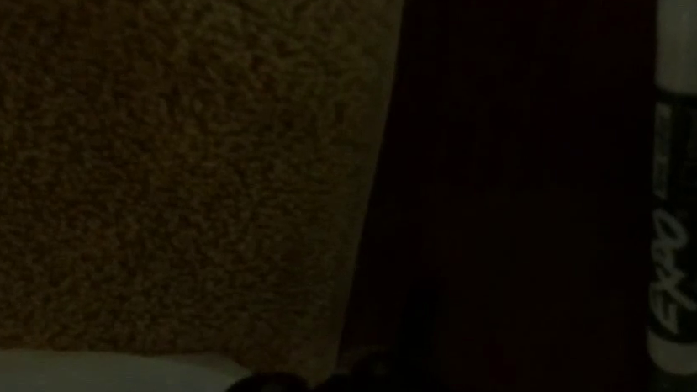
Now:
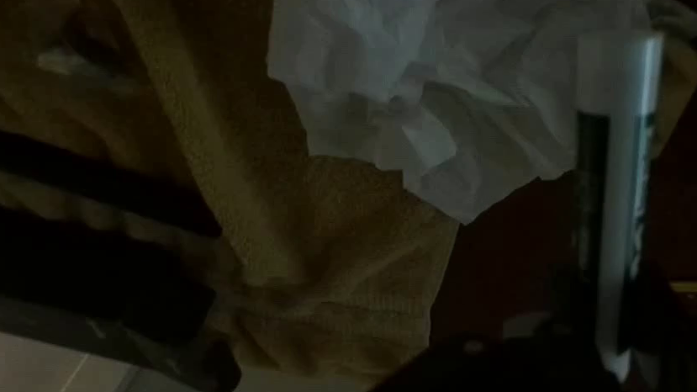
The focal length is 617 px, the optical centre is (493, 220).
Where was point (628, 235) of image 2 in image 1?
moved
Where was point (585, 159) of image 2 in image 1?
moved
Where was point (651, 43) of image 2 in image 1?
moved
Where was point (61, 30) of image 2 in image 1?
out of view
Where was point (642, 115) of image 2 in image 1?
moved
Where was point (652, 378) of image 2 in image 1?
on the gripper
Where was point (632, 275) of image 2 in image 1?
on the gripper
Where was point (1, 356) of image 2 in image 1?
out of view
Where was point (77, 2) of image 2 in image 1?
out of view
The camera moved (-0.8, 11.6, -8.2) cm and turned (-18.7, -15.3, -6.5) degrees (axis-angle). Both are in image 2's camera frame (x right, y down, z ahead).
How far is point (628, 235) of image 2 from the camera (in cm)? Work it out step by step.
Match in image 1: it moved, so can't triangulate
Depth by eye ~ 14.9 cm
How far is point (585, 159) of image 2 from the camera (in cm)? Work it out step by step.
Match in image 1: it moved, so can't triangulate
Depth by eye ~ 14.3 cm
